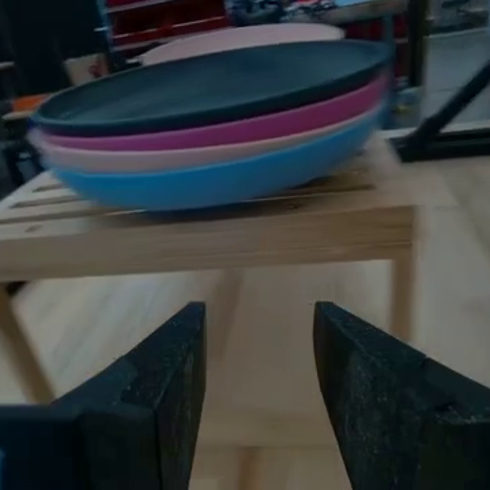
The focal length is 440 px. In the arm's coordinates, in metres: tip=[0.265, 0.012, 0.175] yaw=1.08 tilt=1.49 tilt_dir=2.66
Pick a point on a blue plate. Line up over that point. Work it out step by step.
Blue plate: at (217, 184)
Where the gripper would land: below the picture
Gap right in the picture ≈ -0.014 m
Gap up in the picture ≈ 0.089 m
Picture right, in the arm's axes = (cos(yaw), sin(yaw)) = (cos(1.08), sin(1.08)) = (0.471, 0.882)
Picture up, in the arm's axes = (-sin(yaw), cos(yaw)) = (-0.882, 0.471)
Move = gap right × picture right + gap up × picture up = -0.014 × (0.471, 0.882) + 0.089 × (-0.882, 0.471) = (-0.085, 0.030) m
Target = tip + move = (0.265, 0.012) + (-0.085, 0.030) = (0.180, 0.042) m
Distance to move = √((-0.085)² + 0.030²) = 0.090 m
Lined up already (within 0.02 m)? 0.090 ≥ 0.02, so no
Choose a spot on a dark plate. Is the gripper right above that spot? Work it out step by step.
Dark plate: at (274, 80)
Where the gripper would land: below the picture
Gap right in the picture ≈ 0.026 m
Gap up in the picture ≈ 0.217 m
Picture right, in the arm's axes = (cos(yaw), sin(yaw)) = (cos(1.08), sin(1.08)) = (0.471, 0.882)
Picture up, in the arm's axes = (-sin(yaw), cos(yaw)) = (-0.882, 0.471)
Move = gap right × picture right + gap up × picture up = 0.026 × (0.471, 0.882) + 0.217 × (-0.882, 0.471) = (-0.179, 0.125) m
Target = tip + move = (0.265, 0.012) + (-0.179, 0.125) = (0.086, 0.137) m
Distance to move = √((-0.179)² + 0.125²) = 0.218 m
Lined up (within 0.02 m)? 0.218 ≥ 0.02, so no
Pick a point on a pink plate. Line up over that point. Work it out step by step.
Pink plate: at (320, 115)
Where the gripper would land: below the picture
Gap right in the picture ≈ 0.032 m
Gap up in the picture ≈ 0.092 m
Picture right, in the arm's axes = (cos(yaw), sin(yaw)) = (cos(1.08), sin(1.08)) = (0.471, 0.882)
Picture up, in the arm's axes = (-sin(yaw), cos(yaw)) = (-0.882, 0.471)
Move = gap right × picture right + gap up × picture up = 0.032 × (0.471, 0.882) + 0.092 × (-0.882, 0.471) = (-0.066, 0.072) m
Target = tip + move = (0.265, 0.012) + (-0.066, 0.072) = (0.199, 0.084) m
Distance to move = √((-0.066)² + 0.072²) = 0.098 m
Lined up already (within 0.02 m)? 0.098 ≥ 0.02, so no
